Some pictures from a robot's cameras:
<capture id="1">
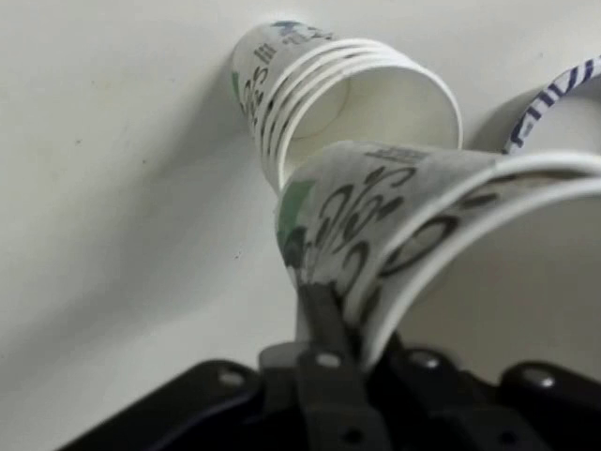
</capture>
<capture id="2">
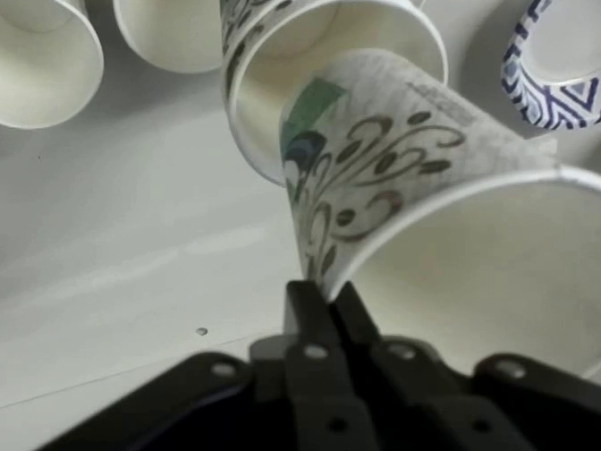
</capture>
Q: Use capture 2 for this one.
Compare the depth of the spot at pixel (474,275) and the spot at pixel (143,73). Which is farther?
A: spot at pixel (143,73)
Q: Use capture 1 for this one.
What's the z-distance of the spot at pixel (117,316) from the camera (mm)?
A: 490
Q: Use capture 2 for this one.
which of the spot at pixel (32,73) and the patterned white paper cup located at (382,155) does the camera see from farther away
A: spot at pixel (32,73)
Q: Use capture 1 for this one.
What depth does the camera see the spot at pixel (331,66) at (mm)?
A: 314
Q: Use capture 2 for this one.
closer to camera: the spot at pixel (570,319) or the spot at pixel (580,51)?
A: spot at pixel (570,319)
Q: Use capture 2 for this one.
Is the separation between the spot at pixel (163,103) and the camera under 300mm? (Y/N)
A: N
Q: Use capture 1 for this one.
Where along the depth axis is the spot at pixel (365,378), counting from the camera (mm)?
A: 139
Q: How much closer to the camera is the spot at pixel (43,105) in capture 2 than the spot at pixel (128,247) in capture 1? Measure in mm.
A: 71
